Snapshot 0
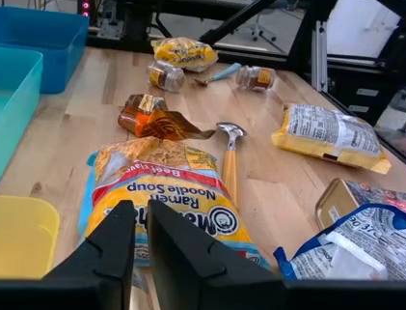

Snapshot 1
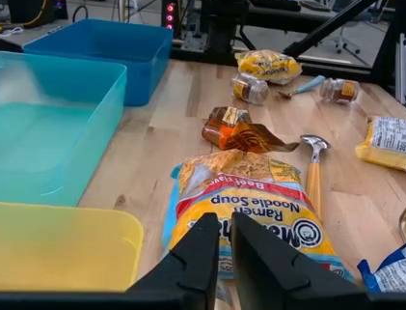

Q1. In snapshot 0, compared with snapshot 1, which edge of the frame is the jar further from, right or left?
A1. Right

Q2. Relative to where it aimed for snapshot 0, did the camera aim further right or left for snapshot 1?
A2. Left

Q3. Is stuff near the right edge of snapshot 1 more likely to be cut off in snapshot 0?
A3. No

